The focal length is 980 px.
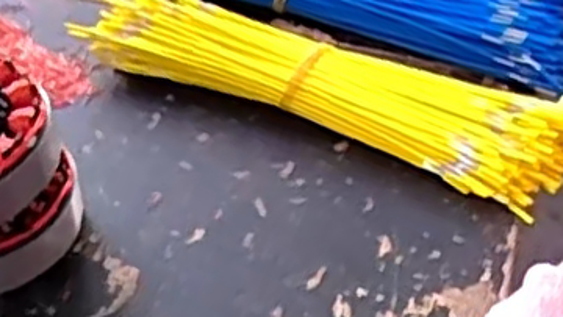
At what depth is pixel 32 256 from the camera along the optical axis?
0.433m

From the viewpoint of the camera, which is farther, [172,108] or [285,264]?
[172,108]

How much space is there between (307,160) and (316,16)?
107mm

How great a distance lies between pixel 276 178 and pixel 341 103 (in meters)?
0.051

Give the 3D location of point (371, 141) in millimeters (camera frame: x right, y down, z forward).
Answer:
(45, -9, 487)

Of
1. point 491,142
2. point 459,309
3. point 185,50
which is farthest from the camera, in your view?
point 185,50

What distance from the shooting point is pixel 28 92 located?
1.348 feet

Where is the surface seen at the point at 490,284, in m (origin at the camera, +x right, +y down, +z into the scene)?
(0.090, 0.055, 0.426)

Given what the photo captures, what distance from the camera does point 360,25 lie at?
0.556m

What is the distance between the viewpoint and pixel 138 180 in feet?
1.577

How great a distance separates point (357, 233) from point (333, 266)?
22 mm

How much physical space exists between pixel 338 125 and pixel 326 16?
3.57 inches

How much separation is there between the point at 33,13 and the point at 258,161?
0.602 feet

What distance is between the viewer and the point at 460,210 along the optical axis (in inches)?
18.19

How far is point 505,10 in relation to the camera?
1.798 ft

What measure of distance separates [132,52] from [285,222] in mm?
134

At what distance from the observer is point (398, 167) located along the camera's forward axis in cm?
48.5

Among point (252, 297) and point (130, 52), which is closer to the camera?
point (252, 297)

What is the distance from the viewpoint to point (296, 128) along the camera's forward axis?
1.675 ft

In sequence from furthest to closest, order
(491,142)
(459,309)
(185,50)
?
(185,50)
(491,142)
(459,309)

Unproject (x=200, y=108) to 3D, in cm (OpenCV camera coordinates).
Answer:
(-4.3, -2.7, 51.9)

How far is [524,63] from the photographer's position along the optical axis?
527mm
